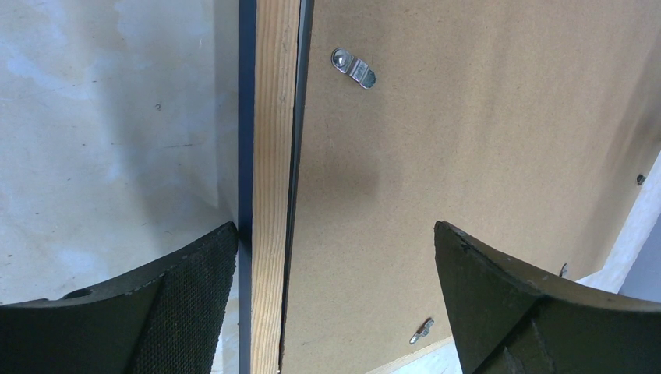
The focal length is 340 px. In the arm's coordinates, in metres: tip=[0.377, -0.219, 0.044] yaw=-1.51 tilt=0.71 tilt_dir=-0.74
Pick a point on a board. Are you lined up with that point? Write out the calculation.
Board: at (496, 139)
Going straight down, the gripper lands at: (319, 217)
Offset right in the image ≈ 0.131 m
Offset up in the image ≈ 0.021 m
Image right, in the arm's axes = (cos(yaw), sin(yaw)) = (cos(-1.51), sin(-1.51)) = (0.061, -0.998)
Image up, in the arm's axes = (-sin(yaw), cos(yaw)) = (0.998, 0.061)
Move = offset right × image right + offset up × image up = 0.131 × (0.061, -0.998) + 0.021 × (0.998, 0.061) = (0.029, -0.129) m
New position = tip + move = (0.377, -0.219) + (0.029, -0.129) = (0.406, -0.348) m
Length of the move = √(0.029² + (-0.129)²) = 0.132 m
Lined up (within 0.02 m)? 0.132 ≥ 0.02, so no
